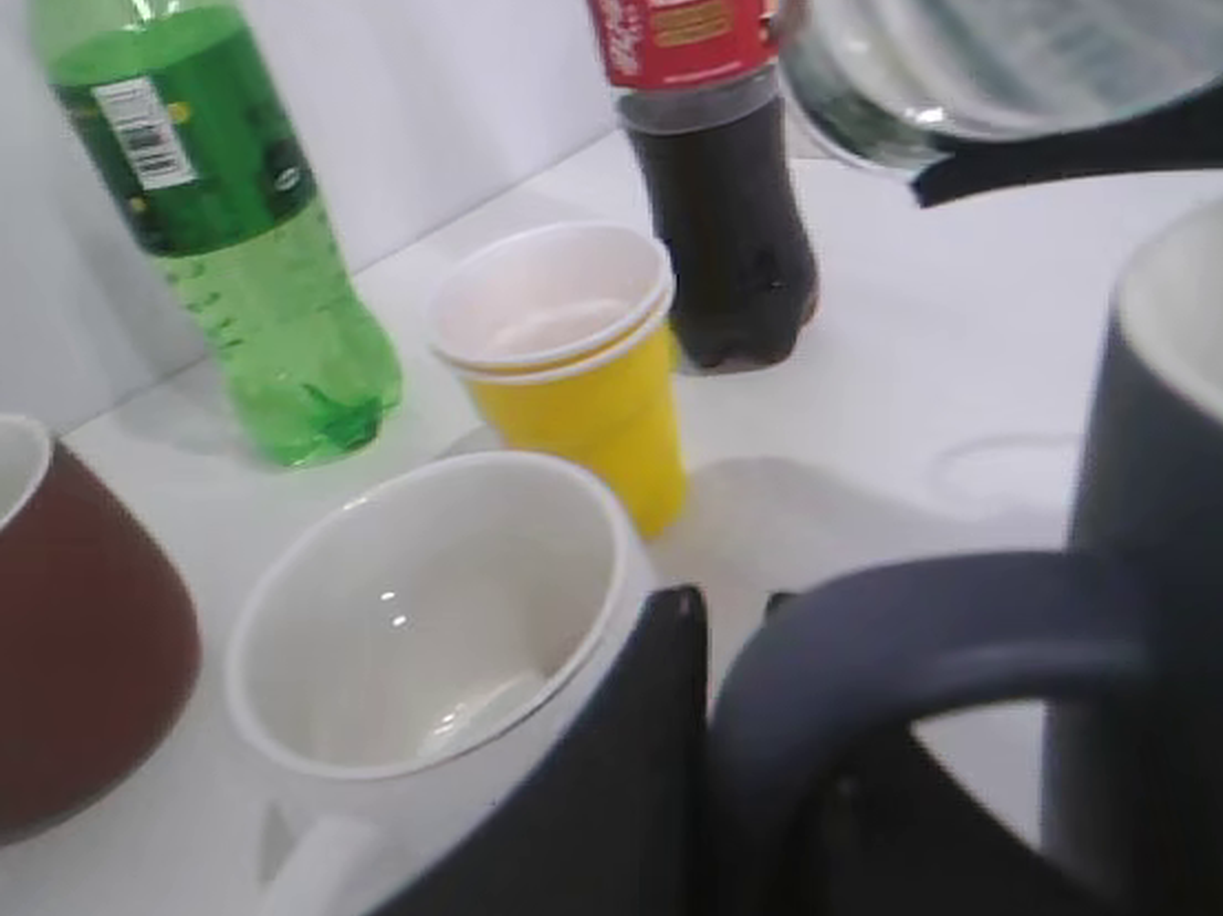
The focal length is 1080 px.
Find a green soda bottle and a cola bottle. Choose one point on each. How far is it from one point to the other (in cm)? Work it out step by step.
Green soda bottle: at (211, 175), depth ≈ 34.3 cm
Cola bottle: at (708, 131), depth ≈ 36.0 cm
Offset in the image plane ≈ 15.7 cm
Depth offset = 36.0 - 34.3 = 1.7 cm
Straight-line distance = √(offset in the image plane² + depth offset²) = √(15.7² + 1.7²) = 15.8 cm
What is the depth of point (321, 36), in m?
0.483
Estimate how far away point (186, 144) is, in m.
0.336
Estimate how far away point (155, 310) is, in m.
0.473
